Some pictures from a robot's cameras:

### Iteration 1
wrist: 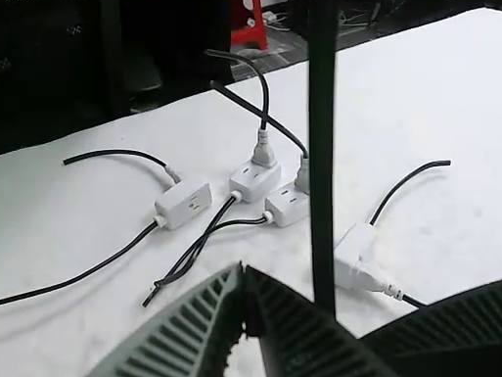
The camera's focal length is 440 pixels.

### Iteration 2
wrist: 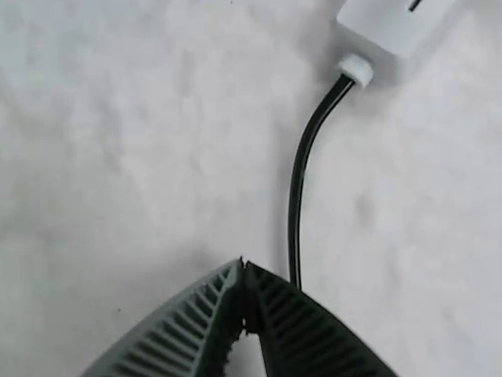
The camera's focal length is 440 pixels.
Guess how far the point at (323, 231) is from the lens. 12.8 centimetres
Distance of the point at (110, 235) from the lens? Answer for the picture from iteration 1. 34.7 centimetres
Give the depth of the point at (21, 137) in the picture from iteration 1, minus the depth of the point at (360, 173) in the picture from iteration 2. 34.8 centimetres
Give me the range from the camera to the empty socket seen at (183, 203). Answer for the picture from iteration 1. 35.0 centimetres
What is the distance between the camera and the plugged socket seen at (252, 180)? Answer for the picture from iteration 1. 36.6 centimetres
